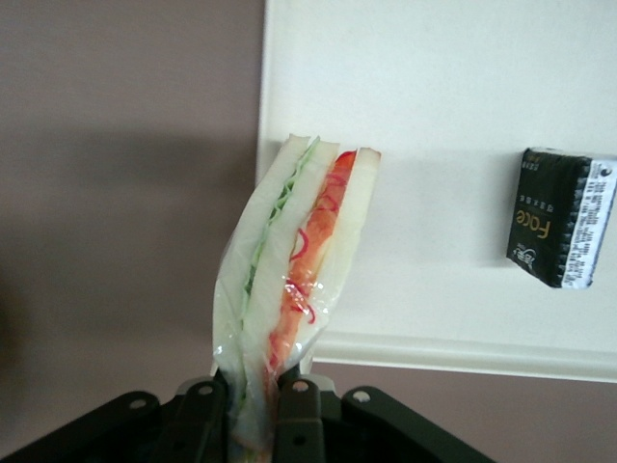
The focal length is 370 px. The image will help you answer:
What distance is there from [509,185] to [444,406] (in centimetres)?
18.1

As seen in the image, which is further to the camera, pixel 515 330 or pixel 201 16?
pixel 515 330

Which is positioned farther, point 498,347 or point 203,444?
point 498,347

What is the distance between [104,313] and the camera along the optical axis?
0.905 ft

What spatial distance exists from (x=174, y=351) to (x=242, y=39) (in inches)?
8.85

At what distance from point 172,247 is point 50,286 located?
0.097 meters

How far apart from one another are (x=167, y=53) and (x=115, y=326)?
19.6 centimetres

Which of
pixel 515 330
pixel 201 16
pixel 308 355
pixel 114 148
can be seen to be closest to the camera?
pixel 308 355

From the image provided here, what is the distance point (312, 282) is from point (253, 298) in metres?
0.021

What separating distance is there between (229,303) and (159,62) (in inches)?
6.80

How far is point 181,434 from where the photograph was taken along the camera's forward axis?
0.083 metres

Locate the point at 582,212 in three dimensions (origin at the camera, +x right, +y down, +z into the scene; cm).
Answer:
(14.3, -1.3, 19.6)

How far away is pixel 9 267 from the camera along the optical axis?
10.43 inches

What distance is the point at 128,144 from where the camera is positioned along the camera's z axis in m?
0.239

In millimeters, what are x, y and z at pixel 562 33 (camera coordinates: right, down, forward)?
(148, -119, 219)

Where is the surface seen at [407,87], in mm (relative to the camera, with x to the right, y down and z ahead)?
(59, -91, 228)

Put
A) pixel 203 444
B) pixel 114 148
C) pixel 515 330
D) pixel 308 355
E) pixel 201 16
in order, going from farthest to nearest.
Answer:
1. pixel 515 330
2. pixel 114 148
3. pixel 201 16
4. pixel 308 355
5. pixel 203 444

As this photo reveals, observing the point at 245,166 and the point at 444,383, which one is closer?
the point at 245,166

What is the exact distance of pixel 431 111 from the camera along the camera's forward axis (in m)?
0.232

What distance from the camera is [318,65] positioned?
224mm

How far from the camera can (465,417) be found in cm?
30.4

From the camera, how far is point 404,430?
8.7 centimetres

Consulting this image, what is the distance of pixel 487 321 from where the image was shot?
0.277m
